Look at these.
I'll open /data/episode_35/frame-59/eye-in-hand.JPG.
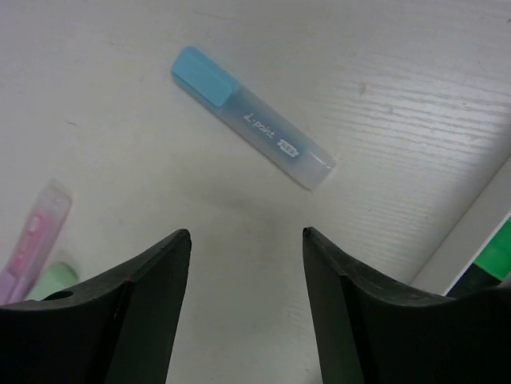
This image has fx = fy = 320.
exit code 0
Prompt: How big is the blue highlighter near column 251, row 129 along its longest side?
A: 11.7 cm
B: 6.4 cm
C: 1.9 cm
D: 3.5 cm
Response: A

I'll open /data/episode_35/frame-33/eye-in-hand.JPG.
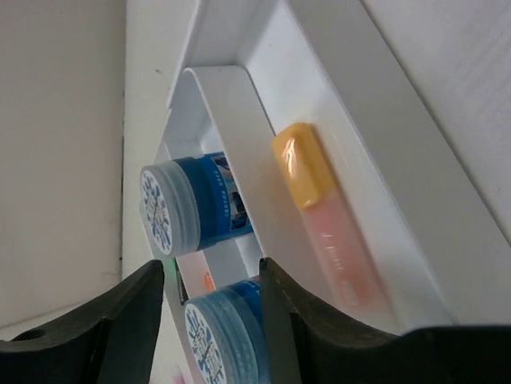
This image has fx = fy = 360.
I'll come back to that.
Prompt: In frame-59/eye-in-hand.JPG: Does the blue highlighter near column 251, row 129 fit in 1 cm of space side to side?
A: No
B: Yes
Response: A

